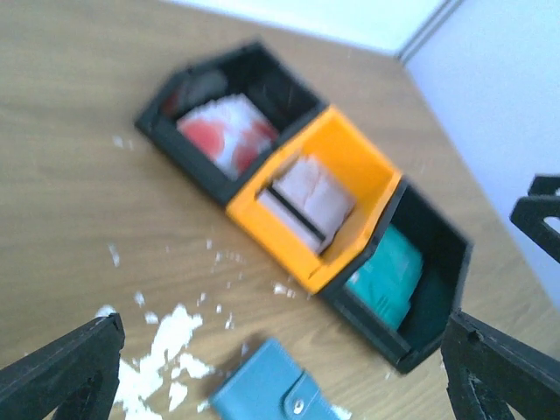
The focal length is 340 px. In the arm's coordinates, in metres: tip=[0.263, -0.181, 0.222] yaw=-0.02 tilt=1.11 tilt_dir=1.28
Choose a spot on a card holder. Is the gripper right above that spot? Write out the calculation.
Card holder: pixel (269, 388)
Spot straight below the gripper: (146, 402)
Offset right in the picture ≈ 0.090 m
Offset up in the picture ≈ 0.012 m
Picture right, in the arm's axes = (cos(yaw), sin(yaw)) = (cos(-0.02), sin(-0.02)) = (1.000, -0.020)
Picture up, in the arm's axes = (-sin(yaw), cos(yaw)) = (0.020, 1.000)
Move = offset right * picture right + offset up * picture up = 0.090 * (1.000, -0.020) + 0.012 * (0.020, 1.000) = (0.090, 0.010) m
New position = tip + move = (0.263, -0.181) + (0.090, 0.010) = (0.353, -0.171) m
Distance to move = sqrt(0.090^2 + 0.010^2) = 0.091 m
Lined up (within 0.02 m)? 0.091 >= 0.02, so no
